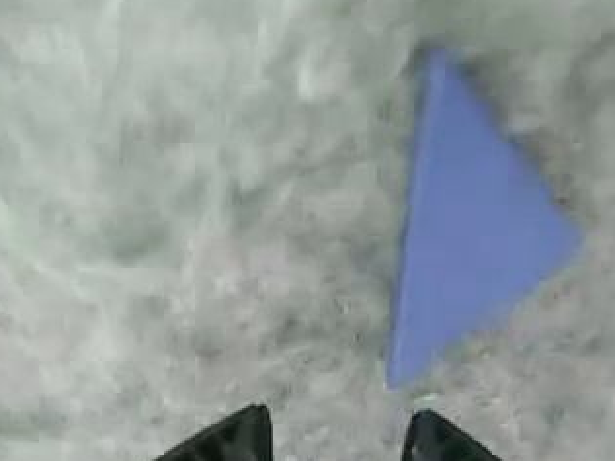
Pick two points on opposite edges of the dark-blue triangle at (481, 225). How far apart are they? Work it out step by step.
Physical size ≈ 3.4 cm
Edges: (407, 216), (577, 238)
Size in pixels = √((577 - 407)² + (238 - 216)²) = 171 px
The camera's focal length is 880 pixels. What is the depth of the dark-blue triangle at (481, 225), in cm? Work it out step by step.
Distance from the camera = focal length · physical size / size in pixels = 880 · 3.4 / 171 = 17.5 cm
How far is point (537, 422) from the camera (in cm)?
19.1
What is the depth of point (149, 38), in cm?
16.3
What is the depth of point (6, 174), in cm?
17.4
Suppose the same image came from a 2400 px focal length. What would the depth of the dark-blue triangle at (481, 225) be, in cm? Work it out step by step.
Distance from the camera = focal length · physical size / size in pixels = 2400 · 3.4 / 171 = 47.7 cm
